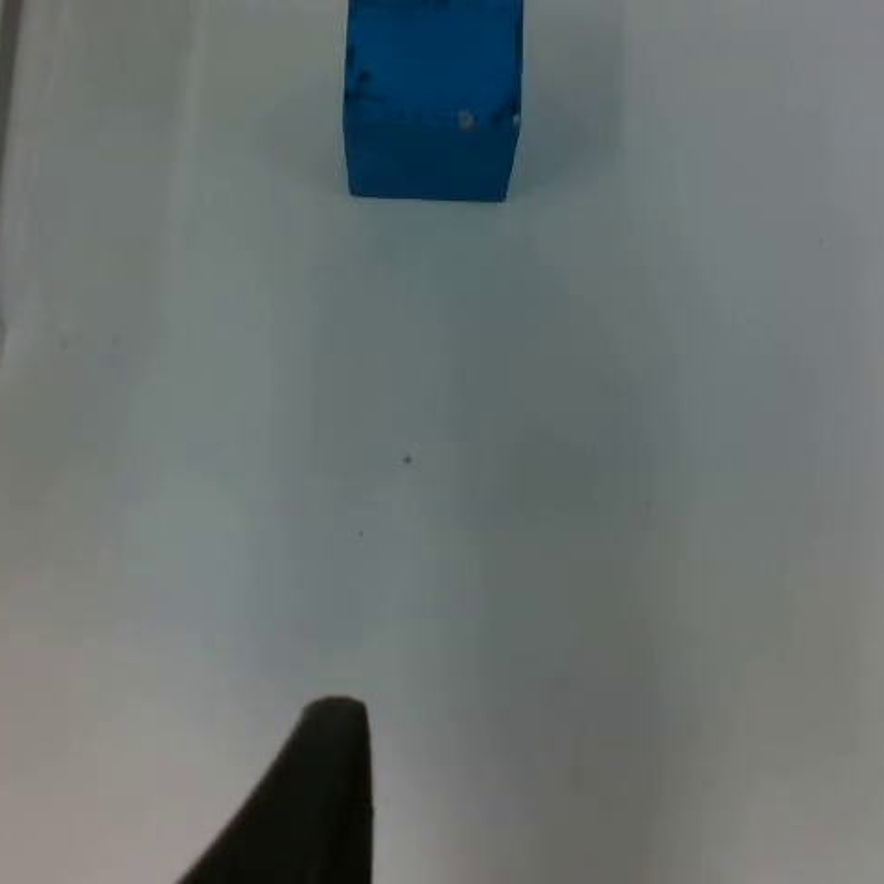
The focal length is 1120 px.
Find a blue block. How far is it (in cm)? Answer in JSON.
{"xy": [435, 96], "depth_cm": 31.4}
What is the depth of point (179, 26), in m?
0.375
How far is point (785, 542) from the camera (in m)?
0.343
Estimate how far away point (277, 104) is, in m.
0.370
